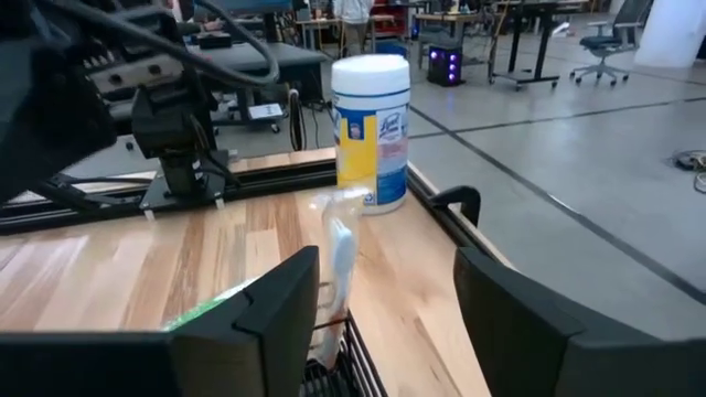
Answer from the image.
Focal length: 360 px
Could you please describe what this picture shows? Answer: A gripper's dark fingers reach over a wooden work surface with a black wire basket, a clear plastic-wrapped item and a wipes canister, with a workshop-like room behind.
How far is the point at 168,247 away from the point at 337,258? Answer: About 15.3 inches.
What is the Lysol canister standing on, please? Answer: On the wooden tabletop.
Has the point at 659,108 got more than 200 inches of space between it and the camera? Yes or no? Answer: No.
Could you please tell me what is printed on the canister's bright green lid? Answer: The canister's lid is actually white, not green, and no print can be made out on it.
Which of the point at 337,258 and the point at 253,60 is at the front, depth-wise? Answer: The point at 337,258.
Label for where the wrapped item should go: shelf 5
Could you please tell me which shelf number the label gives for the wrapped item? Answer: The label gives shelf 5.
